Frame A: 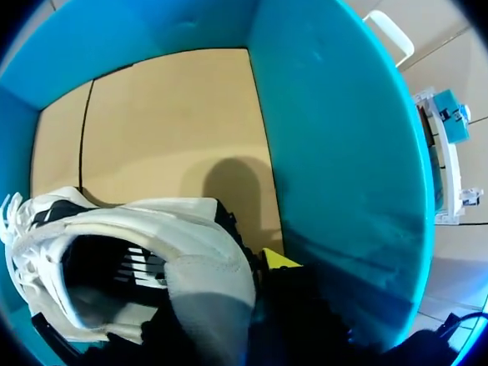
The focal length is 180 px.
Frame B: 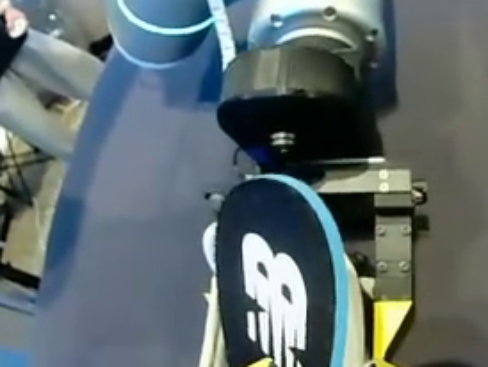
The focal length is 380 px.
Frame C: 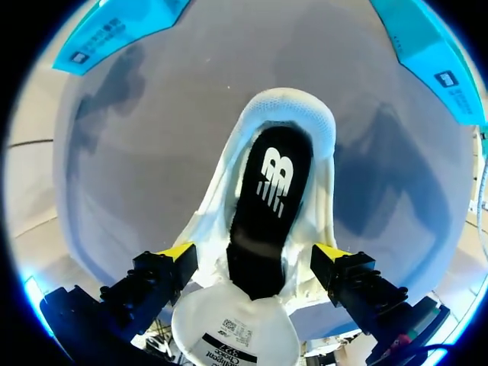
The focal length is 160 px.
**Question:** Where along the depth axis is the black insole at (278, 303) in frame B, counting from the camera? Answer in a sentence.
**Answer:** Measured from the camera, the black insole at (278, 303) in frame B is 11.2cm away.

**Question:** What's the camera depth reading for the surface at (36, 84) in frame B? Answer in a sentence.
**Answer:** In camera coordinates, the surface at (36, 84) in frame B has a depth of 135.7cm.

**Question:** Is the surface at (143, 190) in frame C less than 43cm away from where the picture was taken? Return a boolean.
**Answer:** True

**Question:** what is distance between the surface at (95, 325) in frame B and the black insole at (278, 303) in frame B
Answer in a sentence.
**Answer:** The straight-line distance between the surface at (95, 325) in frame B and the black insole at (278, 303) in frame B is 28.4cm.

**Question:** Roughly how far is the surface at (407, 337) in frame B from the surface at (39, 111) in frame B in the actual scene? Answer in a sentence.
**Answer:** Taking depth into account, the surface at (407, 337) in frame B and the surface at (39, 111) in frame B are 158.0cm apart.

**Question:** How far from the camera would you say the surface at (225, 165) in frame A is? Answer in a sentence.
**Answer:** The surface at (225, 165) in frame A is at a depth of 15.8cm.

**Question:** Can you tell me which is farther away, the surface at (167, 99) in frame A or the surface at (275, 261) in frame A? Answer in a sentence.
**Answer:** Looking at the surface at (167, 99) in frame A and the surface at (275, 261) in frame A, the one further back is the surface at (167, 99) in frame A.

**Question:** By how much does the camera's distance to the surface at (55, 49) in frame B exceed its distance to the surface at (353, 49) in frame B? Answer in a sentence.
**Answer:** Subtracting the depth of the surface at (353, 49) in frame B from that of the surface at (55, 49) in frame B gives 111.5cm.

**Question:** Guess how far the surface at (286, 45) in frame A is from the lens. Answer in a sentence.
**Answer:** The image puts the surface at (286, 45) in frame A at a depth of 9.4cm.

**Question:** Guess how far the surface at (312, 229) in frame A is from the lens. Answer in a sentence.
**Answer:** The z-distance from the camera to the surface at (312, 229) in frame A is 10.6cm.

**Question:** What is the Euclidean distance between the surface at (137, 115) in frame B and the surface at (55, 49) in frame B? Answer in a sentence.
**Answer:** The direct distance between the surface at (137, 115) in frame B and the surface at (55, 49) in frame B works out to 120.5cm.

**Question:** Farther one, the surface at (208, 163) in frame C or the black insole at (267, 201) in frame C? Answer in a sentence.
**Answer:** Of the surface at (208, 163) in frame C and the black insole at (267, 201) in frame C, the one farther from the camera is the surface at (208, 163) in frame C.

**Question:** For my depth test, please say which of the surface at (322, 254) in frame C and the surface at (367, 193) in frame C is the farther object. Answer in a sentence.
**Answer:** Between the surface at (322, 254) in frame C and the surface at (367, 193) in frame C, the object deeper in the scene is the surface at (367, 193) in frame C.

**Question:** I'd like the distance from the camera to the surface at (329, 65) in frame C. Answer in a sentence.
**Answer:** The scene depth at the surface at (329, 65) in frame C is 14.9cm.

